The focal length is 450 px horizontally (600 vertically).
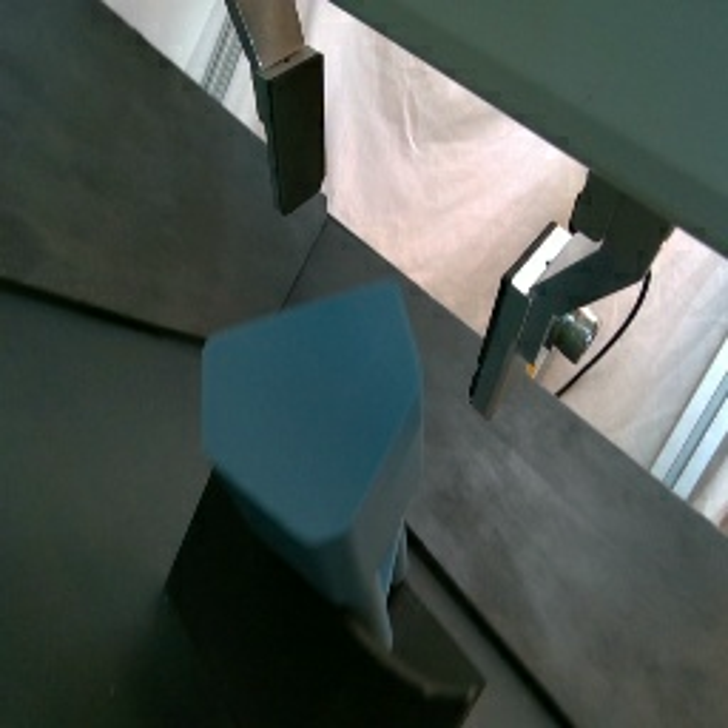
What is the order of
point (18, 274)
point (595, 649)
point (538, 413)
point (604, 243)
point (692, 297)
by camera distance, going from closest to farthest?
point (604, 243)
point (18, 274)
point (595, 649)
point (538, 413)
point (692, 297)

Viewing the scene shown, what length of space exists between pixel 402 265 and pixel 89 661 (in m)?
0.585

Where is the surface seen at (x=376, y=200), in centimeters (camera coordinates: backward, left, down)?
(-74.5, -3.6, -20.9)

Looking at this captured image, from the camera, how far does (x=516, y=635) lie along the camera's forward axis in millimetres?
337

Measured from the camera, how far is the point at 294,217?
571 mm

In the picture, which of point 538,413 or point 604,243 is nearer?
point 604,243

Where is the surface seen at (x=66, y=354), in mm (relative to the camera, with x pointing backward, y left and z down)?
(-288, 188, -6)

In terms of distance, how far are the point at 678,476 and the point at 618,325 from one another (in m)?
0.143

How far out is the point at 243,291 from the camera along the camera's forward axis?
480 millimetres

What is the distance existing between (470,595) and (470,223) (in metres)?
0.412

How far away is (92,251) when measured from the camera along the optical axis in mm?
343

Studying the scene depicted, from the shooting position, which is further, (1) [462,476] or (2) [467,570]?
(1) [462,476]

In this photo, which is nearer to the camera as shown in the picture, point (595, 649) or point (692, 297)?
point (595, 649)

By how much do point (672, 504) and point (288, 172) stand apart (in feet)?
1.363

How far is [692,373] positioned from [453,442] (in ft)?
0.929

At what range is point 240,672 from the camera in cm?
17.4

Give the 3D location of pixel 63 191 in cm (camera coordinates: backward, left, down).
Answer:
(-33.0, 21.8, -9.8)

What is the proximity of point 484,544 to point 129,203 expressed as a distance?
1.216ft

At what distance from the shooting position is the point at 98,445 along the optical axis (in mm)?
241

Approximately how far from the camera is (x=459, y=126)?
694mm

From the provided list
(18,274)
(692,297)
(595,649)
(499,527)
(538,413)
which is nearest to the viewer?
(18,274)

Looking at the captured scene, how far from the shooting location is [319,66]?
144 mm

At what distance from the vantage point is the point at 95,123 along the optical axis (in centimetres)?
35.7
